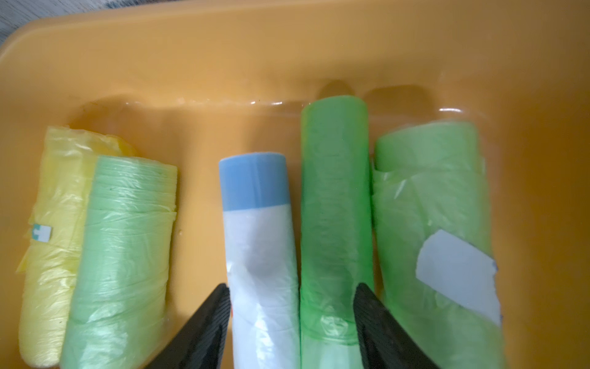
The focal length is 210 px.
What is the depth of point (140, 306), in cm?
14.4
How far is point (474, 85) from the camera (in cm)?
11.5
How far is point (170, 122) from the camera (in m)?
0.181
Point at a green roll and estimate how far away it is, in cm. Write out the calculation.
Position in the image: (336, 239)
Edge pixels: (301, 232), (371, 232)
Size in the image = 371 - 301 = 70 px
Physical size ~ 3.8 cm
Depth = focal length * physical size / size in the image = 210 * 3.8 / 70 = 11.4 cm
